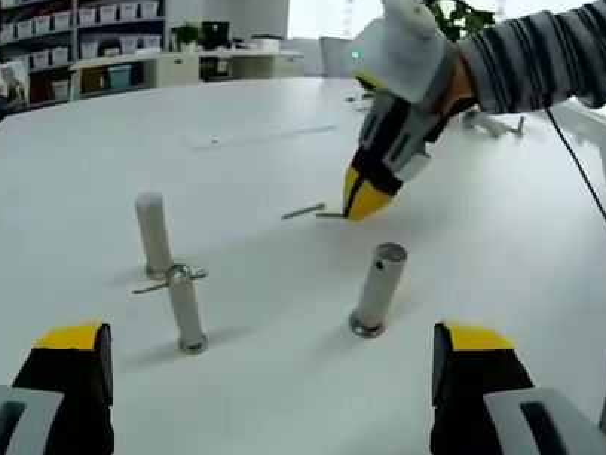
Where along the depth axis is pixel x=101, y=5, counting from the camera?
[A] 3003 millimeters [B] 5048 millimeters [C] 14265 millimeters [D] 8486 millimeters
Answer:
[A]
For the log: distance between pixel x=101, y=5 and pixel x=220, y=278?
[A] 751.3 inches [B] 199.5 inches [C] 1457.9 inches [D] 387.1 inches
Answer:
[B]
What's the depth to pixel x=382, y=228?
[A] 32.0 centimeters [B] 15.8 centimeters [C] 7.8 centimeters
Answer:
[A]
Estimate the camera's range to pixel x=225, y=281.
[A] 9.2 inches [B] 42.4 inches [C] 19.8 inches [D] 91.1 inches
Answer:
[A]
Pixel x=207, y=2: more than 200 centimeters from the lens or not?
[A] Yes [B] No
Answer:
[A]
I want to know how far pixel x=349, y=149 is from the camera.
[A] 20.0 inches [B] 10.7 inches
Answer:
[A]
